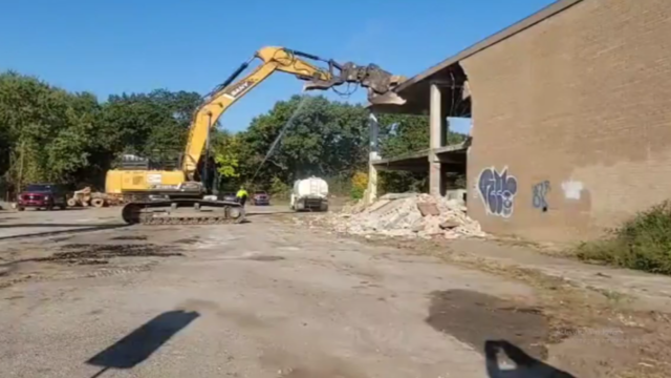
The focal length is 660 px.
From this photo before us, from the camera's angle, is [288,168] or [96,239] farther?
[288,168]

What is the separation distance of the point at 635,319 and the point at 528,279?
3.66 metres

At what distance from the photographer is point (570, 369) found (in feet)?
19.1

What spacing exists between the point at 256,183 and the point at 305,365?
70795mm

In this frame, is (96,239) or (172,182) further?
(172,182)

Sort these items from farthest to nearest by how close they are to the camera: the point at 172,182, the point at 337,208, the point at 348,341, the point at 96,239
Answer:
1. the point at 337,208
2. the point at 172,182
3. the point at 96,239
4. the point at 348,341

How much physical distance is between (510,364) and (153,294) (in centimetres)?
541

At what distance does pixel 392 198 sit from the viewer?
28.5m

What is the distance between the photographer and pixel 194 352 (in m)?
6.23

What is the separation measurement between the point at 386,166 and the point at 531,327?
31038 millimetres

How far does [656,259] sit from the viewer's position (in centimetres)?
1277

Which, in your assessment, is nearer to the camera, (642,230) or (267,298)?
(267,298)

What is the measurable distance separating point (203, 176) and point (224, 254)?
15.6m

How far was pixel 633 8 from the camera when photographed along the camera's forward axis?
16.2 meters

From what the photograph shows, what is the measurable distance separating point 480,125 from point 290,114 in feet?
175

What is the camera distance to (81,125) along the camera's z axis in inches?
2493

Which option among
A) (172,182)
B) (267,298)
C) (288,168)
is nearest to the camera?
(267,298)

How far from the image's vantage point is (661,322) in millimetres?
7906

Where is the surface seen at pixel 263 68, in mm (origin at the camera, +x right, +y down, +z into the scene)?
(-3380, -5650, 31156)

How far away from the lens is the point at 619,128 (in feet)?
54.1

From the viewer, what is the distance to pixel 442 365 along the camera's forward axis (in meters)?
5.95

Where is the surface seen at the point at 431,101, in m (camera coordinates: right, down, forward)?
(4.37, -3.99, 30.16)

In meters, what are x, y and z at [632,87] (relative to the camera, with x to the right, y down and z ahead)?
(7.21, -2.45, 16.06)
